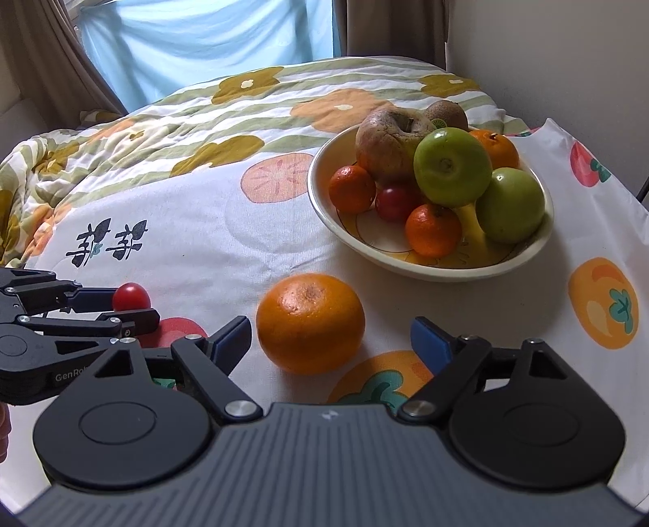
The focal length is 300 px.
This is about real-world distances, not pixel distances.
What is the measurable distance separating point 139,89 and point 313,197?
1615mm

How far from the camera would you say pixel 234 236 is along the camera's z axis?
0.241 m

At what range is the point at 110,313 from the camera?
0.149 meters

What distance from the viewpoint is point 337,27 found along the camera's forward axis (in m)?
1.135

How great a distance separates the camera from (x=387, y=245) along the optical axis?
0.692ft

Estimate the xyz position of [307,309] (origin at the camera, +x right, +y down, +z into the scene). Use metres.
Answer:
(-0.010, 0.028, 0.140)

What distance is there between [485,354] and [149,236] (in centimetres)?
28.5

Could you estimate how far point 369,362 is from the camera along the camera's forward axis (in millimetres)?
165

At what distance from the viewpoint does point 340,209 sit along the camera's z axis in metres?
0.221

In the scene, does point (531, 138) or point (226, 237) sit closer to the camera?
point (226, 237)

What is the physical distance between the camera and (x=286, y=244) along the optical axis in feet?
0.751

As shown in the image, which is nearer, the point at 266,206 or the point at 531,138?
the point at 266,206

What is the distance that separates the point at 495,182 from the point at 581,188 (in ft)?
0.574

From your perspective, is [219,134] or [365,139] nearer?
[365,139]

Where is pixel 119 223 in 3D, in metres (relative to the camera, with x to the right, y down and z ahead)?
(-0.229, -0.028, 0.274)

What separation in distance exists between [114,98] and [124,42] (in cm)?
31.8

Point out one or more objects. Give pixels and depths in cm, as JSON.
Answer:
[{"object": "bowl", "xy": [325, 211], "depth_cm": 19.9}, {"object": "ungripped orange", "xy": [310, 322], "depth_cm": 13.6}]

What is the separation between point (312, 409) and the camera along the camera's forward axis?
5.7 centimetres
